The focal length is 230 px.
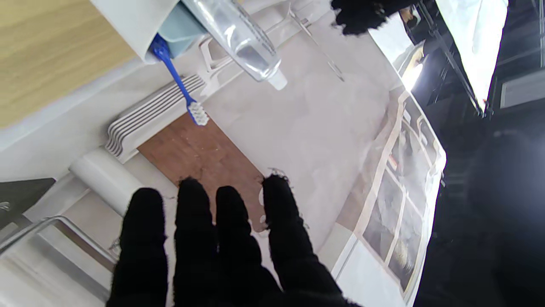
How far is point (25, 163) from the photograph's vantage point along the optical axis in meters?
0.365

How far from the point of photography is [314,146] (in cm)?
70.4

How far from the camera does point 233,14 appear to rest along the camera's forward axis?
21.0 cm

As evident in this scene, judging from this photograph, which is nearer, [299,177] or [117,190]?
[117,190]

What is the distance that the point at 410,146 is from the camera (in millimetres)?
928

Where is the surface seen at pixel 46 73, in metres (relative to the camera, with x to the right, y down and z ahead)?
(-0.284, -0.107, 0.296)

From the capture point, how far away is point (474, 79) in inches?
48.78

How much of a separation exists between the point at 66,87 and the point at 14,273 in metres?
0.300

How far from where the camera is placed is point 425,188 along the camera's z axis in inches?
36.58

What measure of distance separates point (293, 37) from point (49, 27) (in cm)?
63.5

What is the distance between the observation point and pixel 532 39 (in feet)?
8.016

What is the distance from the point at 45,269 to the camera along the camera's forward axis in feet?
1.211

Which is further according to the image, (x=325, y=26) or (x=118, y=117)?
(x=325, y=26)

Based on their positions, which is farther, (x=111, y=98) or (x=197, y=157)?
(x=197, y=157)

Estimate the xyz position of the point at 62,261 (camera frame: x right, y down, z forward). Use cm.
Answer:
(-34.0, 17.5, 38.2)

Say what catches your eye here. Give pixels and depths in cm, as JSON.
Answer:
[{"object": "tube", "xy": [239, 36], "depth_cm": 21.7}, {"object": "cup", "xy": [132, 21], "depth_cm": 17.2}]

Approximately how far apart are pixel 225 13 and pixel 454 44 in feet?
4.883

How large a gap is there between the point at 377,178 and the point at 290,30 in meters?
0.558
